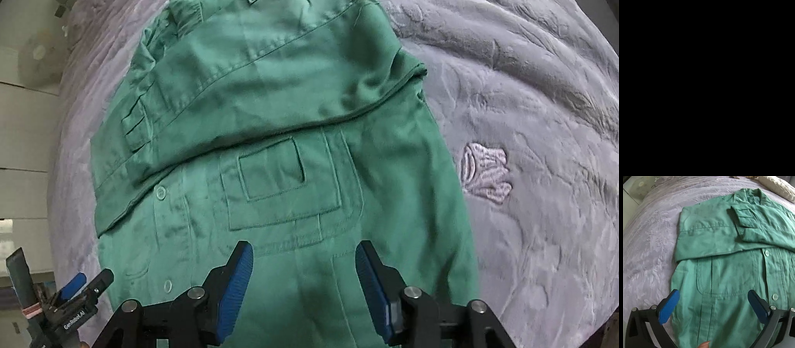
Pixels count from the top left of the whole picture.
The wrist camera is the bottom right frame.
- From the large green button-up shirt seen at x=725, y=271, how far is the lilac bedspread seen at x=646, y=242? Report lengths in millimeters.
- Roughly 315 mm
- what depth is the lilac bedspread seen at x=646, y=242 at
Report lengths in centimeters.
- Roughly 25.0 cm
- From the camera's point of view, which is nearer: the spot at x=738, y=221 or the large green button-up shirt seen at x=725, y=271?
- The large green button-up shirt seen at x=725, y=271
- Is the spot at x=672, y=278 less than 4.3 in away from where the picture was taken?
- No
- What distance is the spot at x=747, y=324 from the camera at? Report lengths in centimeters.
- Roughly 11.9 cm
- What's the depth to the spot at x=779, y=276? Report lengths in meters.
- Roughly 0.140 m
